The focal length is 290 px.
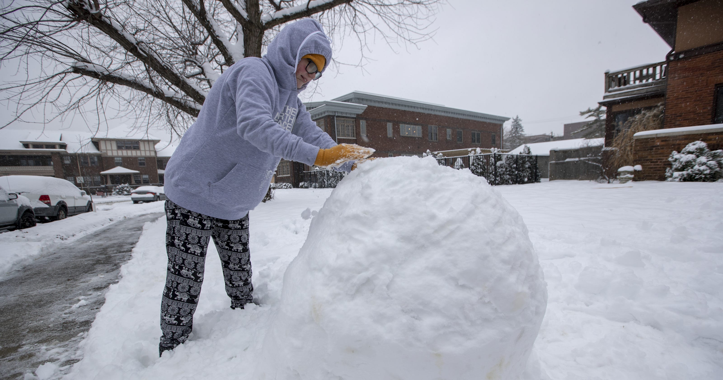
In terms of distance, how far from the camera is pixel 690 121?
908cm

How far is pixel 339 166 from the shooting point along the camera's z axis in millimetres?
1557

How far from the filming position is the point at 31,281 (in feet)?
11.4

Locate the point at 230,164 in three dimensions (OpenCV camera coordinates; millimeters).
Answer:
(-749, -146, 1638)

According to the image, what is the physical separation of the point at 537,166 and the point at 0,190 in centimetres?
1785

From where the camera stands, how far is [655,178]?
24.9 ft

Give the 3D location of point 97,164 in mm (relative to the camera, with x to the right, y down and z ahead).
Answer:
(-31219, -3054, 33750)

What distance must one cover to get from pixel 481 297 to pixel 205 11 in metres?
7.93

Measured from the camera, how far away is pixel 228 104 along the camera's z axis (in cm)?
158

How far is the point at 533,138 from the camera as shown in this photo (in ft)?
193

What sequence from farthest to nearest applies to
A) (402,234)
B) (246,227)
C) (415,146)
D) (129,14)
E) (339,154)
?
1. (415,146)
2. (129,14)
3. (246,227)
4. (339,154)
5. (402,234)

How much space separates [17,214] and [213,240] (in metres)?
8.57

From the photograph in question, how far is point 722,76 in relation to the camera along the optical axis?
8.56m

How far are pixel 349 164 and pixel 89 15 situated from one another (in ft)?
21.9

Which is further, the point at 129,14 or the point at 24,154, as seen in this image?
the point at 24,154

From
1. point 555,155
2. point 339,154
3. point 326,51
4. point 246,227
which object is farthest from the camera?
point 555,155

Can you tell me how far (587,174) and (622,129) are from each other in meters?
3.17

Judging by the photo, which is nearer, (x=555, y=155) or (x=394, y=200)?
(x=394, y=200)

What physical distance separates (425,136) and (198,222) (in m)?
24.6

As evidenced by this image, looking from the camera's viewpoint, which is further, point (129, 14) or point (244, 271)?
point (129, 14)

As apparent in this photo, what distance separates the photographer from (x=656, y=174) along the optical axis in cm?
756

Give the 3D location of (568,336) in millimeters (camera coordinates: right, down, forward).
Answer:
(1206, 851, 1669)

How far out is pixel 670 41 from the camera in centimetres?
1218
